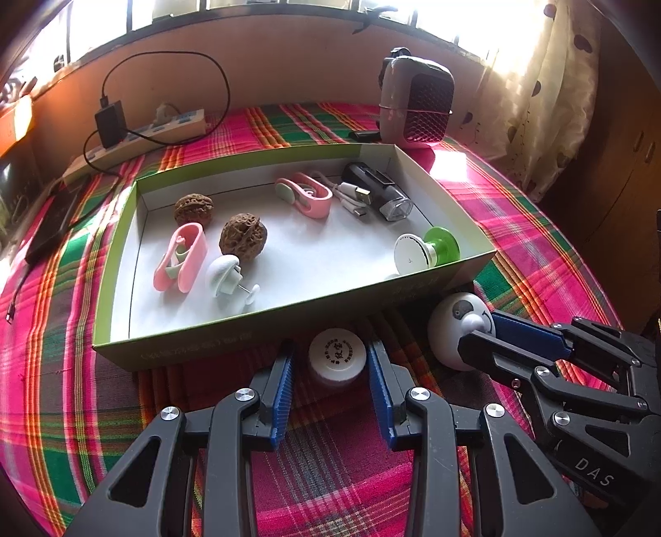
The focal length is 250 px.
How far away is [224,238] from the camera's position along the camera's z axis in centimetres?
13.9

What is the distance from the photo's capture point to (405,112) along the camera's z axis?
0.245 meters

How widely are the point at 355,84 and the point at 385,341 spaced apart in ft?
1.681

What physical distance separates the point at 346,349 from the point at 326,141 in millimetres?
274

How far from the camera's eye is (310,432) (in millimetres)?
105

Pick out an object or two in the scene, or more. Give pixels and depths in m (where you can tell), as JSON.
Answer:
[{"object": "power strip", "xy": [136, 143], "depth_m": 0.240}, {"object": "shallow green-rimmed box", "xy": [112, 264], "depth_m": 0.109}, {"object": "small white round jar", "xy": [337, 359], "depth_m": 0.110}, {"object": "white cable", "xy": [350, 202]}, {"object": "dark phone-like slab", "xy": [50, 227]}]

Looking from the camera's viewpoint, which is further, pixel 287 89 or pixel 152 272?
pixel 287 89

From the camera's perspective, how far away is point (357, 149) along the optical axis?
0.691 ft

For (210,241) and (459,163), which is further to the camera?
(459,163)

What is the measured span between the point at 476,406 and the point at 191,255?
0.189 metres

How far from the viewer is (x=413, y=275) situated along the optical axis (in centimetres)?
12.2

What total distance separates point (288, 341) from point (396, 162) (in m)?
0.197

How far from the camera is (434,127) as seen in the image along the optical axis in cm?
28.0

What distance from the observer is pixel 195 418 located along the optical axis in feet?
0.224

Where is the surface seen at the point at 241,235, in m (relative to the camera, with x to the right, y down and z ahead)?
(-0.052, -0.026, 0.140)

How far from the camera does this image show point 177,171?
0.538 feet

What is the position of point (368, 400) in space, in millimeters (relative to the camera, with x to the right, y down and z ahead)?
(19, 60, 117)

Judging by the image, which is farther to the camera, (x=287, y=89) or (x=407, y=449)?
(x=287, y=89)
